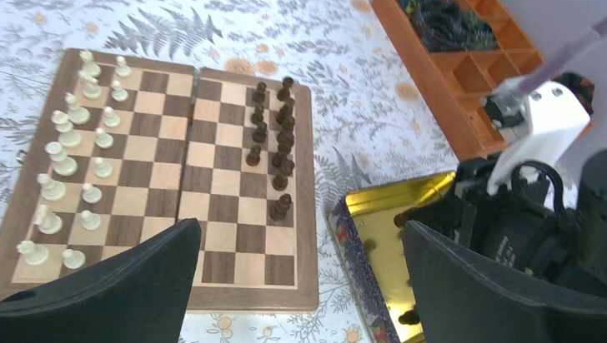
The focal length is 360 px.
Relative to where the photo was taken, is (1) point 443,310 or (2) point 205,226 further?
(2) point 205,226

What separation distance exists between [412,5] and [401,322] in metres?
0.50

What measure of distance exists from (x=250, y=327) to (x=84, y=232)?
0.583 ft

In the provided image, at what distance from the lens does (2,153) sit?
366 millimetres

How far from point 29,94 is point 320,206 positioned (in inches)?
13.88

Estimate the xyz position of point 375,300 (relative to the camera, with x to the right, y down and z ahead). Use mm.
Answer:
(71, 127, 346)

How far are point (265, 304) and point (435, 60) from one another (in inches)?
18.08

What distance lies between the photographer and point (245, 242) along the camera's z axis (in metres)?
0.36

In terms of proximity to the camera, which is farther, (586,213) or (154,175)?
(154,175)

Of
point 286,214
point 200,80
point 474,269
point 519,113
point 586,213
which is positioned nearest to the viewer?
point 474,269

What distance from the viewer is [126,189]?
0.35 meters

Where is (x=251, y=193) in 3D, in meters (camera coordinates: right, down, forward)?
(-0.056, 0.024, 0.389)

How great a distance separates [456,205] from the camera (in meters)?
0.27

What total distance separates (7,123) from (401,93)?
1.672ft

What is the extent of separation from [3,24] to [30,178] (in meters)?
0.24

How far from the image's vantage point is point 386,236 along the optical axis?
0.43 metres

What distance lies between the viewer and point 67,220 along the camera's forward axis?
1.070 feet

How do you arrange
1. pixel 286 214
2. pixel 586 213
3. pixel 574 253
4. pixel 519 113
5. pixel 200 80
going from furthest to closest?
pixel 200 80, pixel 286 214, pixel 519 113, pixel 574 253, pixel 586 213

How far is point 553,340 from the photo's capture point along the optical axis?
5.9cm

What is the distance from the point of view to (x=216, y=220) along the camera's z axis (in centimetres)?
36.3

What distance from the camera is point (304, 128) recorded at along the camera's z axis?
45.2 centimetres

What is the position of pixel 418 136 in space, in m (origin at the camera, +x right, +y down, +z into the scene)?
(0.172, -0.052, 0.534)

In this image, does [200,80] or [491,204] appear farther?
[200,80]
